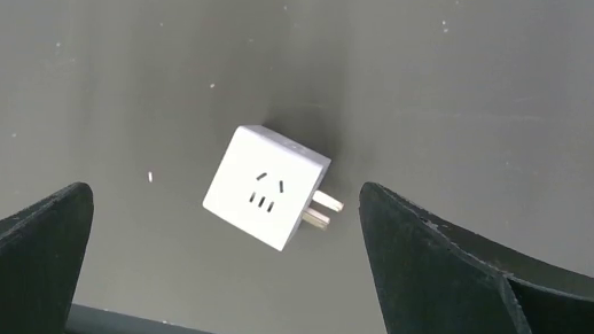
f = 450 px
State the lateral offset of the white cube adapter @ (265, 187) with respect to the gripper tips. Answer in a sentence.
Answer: With respect to the gripper tips, the lateral displacement of the white cube adapter @ (265, 187) is 22 mm to the right.
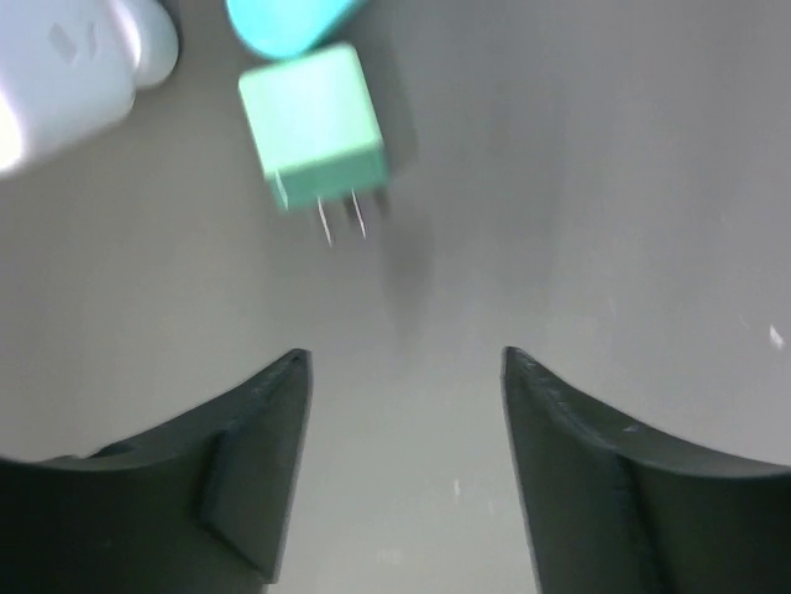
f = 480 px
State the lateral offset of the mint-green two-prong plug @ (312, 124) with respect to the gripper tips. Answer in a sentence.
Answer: With respect to the gripper tips, the lateral displacement of the mint-green two-prong plug @ (312, 124) is 30 mm to the left.
